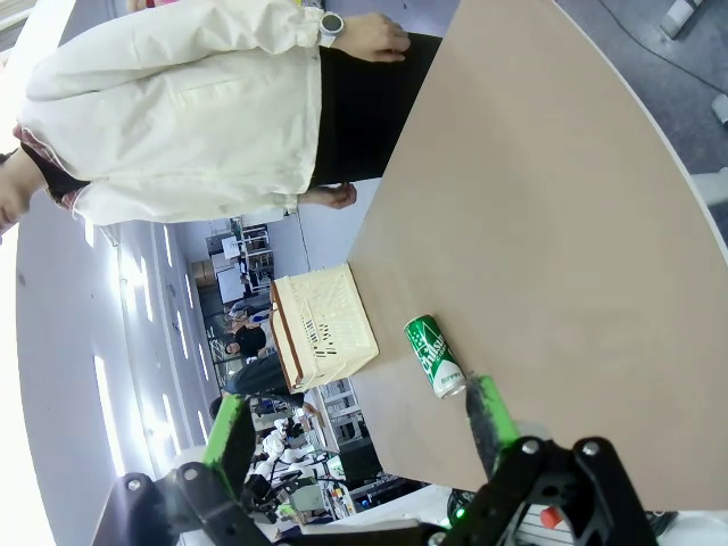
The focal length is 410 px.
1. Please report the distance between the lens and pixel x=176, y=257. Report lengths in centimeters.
521.0
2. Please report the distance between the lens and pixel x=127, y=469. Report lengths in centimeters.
298.6
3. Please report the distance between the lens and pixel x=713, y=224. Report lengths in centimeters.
22.9
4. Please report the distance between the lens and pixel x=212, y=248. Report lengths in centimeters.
543.9
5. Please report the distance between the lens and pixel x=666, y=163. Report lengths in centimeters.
25.2
